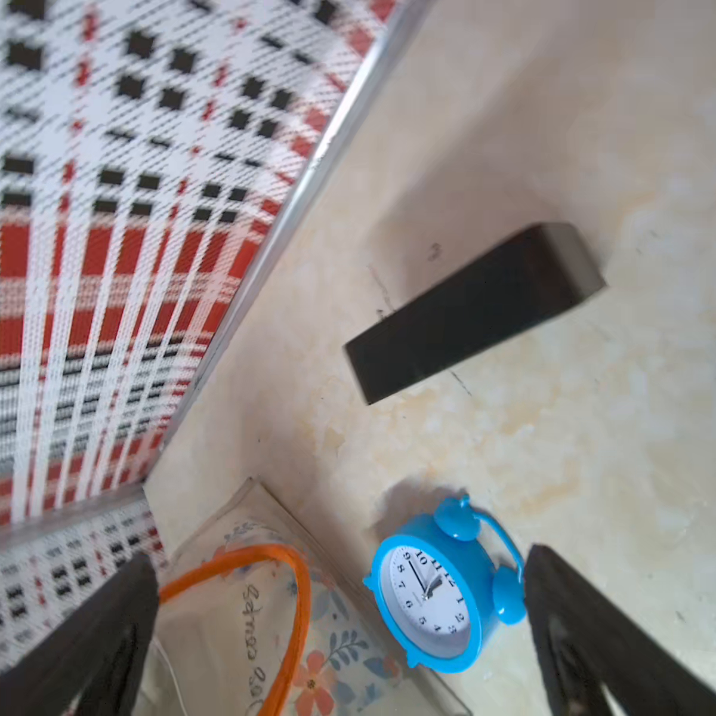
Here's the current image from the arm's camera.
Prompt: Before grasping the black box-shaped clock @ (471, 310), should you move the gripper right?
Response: yes

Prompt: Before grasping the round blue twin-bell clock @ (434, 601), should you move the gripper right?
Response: yes

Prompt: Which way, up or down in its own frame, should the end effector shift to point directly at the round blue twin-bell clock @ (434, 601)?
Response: down

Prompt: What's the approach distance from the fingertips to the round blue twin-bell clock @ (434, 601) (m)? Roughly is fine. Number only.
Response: 0.15

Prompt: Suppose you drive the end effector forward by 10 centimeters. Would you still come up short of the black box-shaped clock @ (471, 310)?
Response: yes

